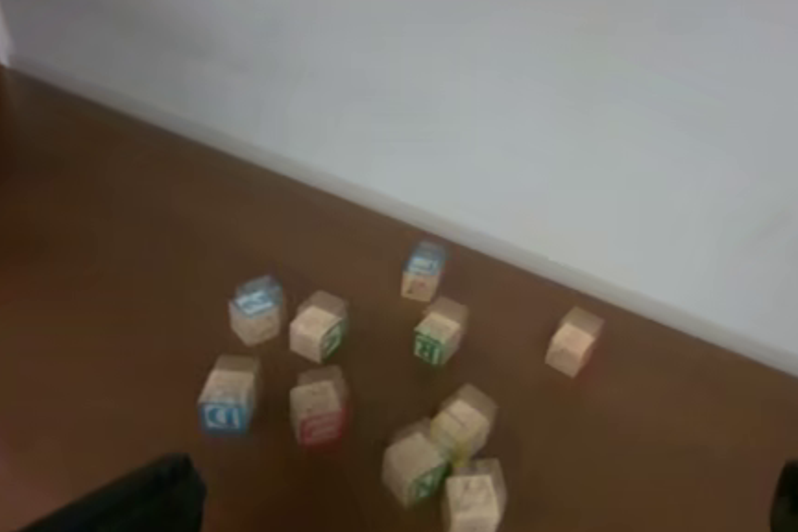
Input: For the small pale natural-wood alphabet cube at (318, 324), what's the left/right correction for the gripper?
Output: Left by 13.8 cm
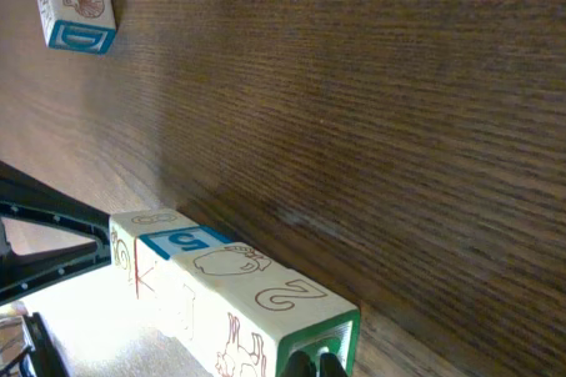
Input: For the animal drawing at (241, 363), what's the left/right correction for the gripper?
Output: Left by 1.8 cm
